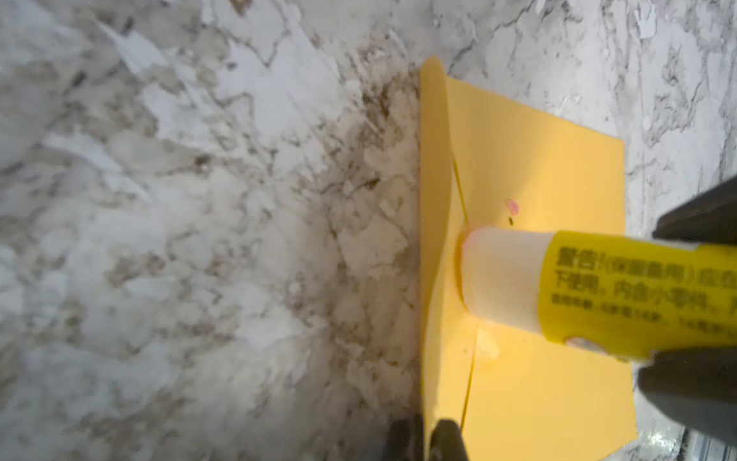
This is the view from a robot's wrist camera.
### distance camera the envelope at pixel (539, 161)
About 130 mm.

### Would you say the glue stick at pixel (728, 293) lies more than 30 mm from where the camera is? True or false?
True

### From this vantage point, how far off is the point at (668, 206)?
198 mm from the camera.

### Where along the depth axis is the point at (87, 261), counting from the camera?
Somewhere near 70 mm.

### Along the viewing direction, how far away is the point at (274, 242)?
Approximately 86 mm.

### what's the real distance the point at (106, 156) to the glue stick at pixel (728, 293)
98 mm

